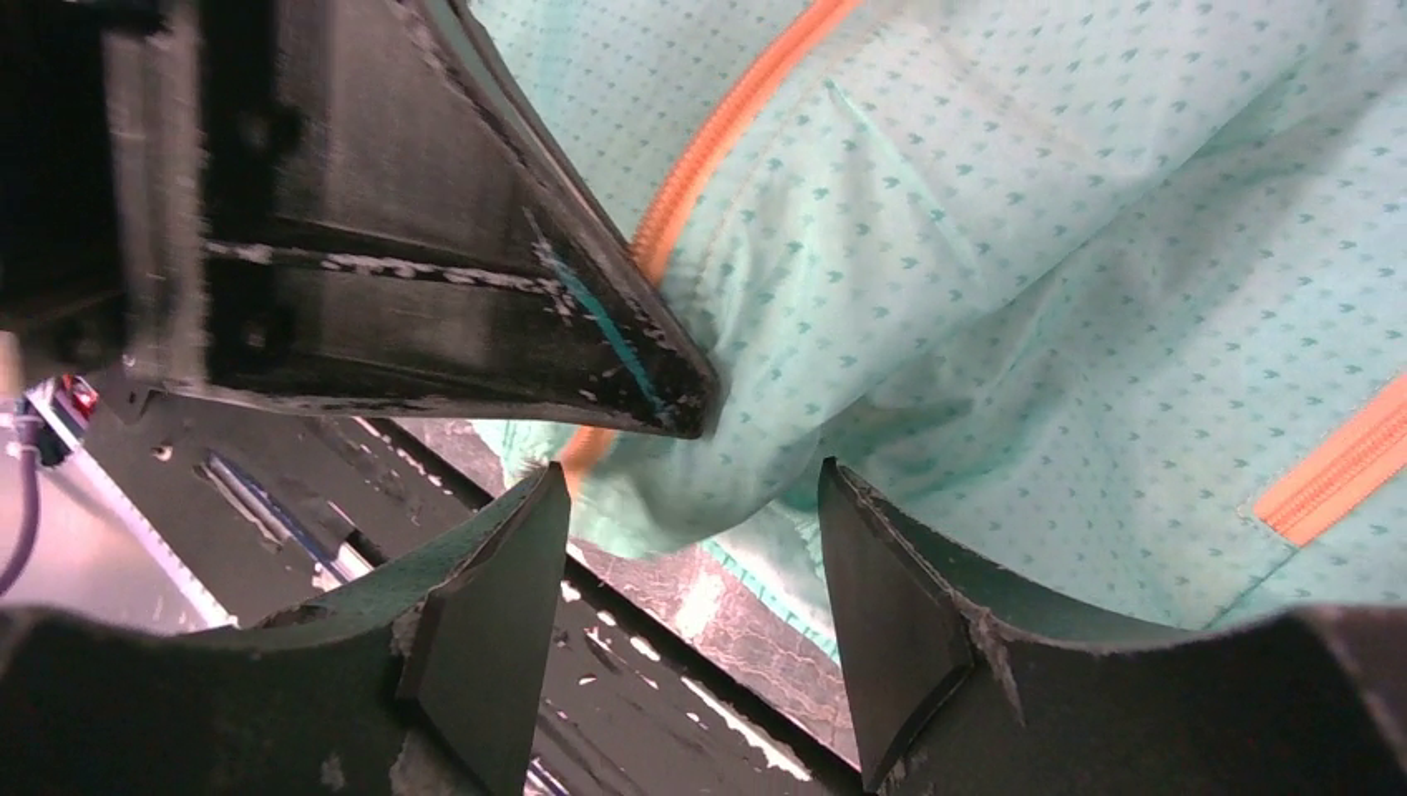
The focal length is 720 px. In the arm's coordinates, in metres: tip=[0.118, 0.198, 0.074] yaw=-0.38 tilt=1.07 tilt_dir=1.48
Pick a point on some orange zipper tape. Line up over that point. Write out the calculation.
Orange zipper tape: pixel (1351, 465)
Where the gripper would land: (692, 481)
Offset right in the picture ≈ 0.125 m
Offset up in the picture ≈ 0.003 m
Picture right, in the arm's axes = (cos(yaw), sin(yaw)) = (cos(-0.38), sin(-0.38)) = (0.929, -0.371)
Picture up, in the arm's axes = (-sin(yaw), cos(yaw)) = (0.371, 0.929)
Move = offset right * picture right + offset up * picture up = 0.125 * (0.929, -0.371) + 0.003 * (0.371, 0.929) = (0.117, -0.044) m
Goal = tip + move = (0.118, 0.198) + (0.117, -0.044) = (0.235, 0.154) m
Distance to move = sqrt(0.117^2 + (-0.044)^2) = 0.125 m
Lined up to begin with (within 0.02 m)? 0.125 >= 0.02, so no
